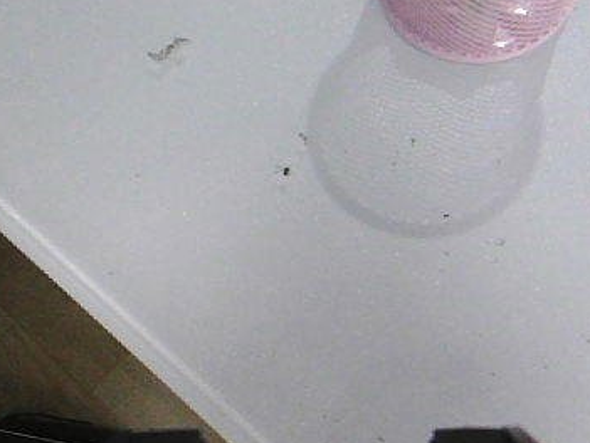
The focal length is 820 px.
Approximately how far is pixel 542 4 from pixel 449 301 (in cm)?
11.6

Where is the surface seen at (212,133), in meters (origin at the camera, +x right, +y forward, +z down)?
(-0.034, 0.340, -0.036)

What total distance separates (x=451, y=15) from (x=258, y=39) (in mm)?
83

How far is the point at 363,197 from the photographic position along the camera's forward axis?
323 mm

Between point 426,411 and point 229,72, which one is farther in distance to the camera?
point 229,72

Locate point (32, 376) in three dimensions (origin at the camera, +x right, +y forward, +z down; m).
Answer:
(-0.340, 1.069, 0.202)

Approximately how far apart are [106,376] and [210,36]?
0.782 m

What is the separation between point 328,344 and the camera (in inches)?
11.92

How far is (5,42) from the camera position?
36.6 cm

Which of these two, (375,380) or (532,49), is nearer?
(375,380)

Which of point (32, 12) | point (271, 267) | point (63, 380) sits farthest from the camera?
point (63, 380)

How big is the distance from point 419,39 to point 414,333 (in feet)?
0.402

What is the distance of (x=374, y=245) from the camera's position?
31.5cm

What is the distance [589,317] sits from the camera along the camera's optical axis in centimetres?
29.6

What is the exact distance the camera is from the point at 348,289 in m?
0.310

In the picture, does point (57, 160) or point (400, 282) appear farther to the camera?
point (57, 160)

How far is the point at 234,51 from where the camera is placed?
0.353 meters

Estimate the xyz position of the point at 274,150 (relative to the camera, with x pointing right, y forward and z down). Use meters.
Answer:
(-0.008, 0.334, -0.029)

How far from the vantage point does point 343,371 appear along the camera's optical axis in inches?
11.75

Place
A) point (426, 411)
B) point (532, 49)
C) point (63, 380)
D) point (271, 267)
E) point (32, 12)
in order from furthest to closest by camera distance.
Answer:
point (63, 380) > point (32, 12) > point (532, 49) > point (271, 267) > point (426, 411)

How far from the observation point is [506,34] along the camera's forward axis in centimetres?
32.5

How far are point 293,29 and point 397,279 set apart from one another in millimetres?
119

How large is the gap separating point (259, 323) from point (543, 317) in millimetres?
105
